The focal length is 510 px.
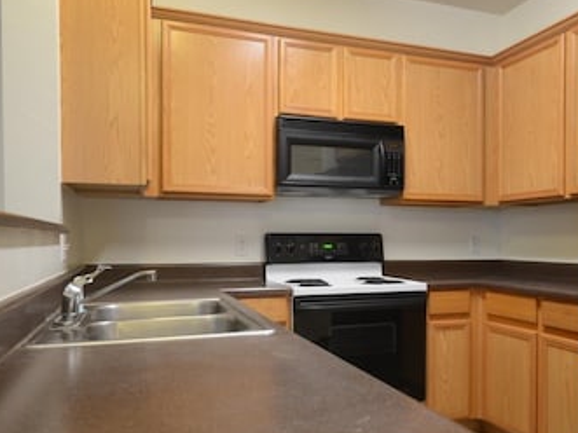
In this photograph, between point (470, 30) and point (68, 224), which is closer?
point (68, 224)

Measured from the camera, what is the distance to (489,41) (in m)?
3.48

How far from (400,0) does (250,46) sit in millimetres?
1186

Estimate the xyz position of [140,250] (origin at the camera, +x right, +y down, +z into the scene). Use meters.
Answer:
(-0.79, 0.19, 2.96)

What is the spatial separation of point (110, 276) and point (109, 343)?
160 centimetres

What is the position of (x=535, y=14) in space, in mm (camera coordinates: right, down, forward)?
(1599, -1305, 3134)

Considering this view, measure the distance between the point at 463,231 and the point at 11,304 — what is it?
9.39 ft

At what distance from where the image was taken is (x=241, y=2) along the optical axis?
123 inches

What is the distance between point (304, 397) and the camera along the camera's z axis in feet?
2.58

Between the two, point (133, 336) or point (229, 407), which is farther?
point (133, 336)

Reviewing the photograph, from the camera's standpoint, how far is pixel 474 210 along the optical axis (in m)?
3.39

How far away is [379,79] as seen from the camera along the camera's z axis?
9.75 feet

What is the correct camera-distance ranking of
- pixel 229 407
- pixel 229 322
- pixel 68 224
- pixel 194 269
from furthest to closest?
pixel 194 269 → pixel 68 224 → pixel 229 322 → pixel 229 407

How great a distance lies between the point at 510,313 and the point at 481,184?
3.03 ft

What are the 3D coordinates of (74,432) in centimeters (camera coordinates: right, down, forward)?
(-27, 27, 69)

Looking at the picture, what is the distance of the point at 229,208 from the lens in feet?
10.1

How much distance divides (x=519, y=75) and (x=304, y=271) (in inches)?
67.3

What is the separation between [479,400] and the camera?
2.70 metres

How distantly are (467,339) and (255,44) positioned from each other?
2.00 metres

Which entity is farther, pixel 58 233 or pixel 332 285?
pixel 332 285

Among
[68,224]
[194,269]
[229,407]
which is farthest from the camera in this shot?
[194,269]

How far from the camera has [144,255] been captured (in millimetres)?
2966

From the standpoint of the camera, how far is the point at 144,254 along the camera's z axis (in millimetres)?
2966
